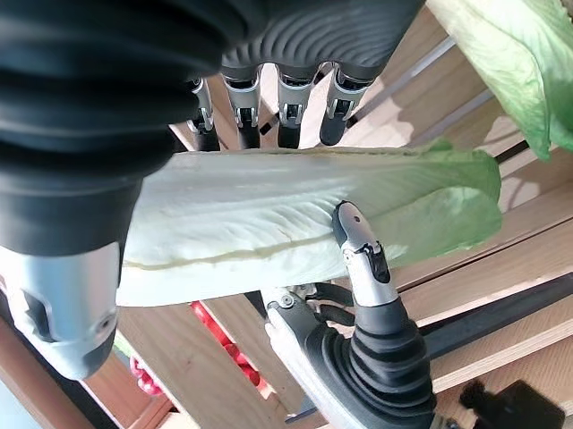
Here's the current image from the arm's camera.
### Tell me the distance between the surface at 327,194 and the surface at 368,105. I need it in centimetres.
34.0 centimetres or so.

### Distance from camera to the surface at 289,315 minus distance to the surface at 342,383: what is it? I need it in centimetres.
I'd say 2.8 centimetres.

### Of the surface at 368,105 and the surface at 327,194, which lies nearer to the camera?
The nearer one is the surface at 327,194.

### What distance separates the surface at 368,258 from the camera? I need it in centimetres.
Looks like 14.1 centimetres.

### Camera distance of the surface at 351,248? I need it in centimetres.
Somewhere near 14.3 centimetres.

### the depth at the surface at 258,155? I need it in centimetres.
14.4 centimetres, roughly.

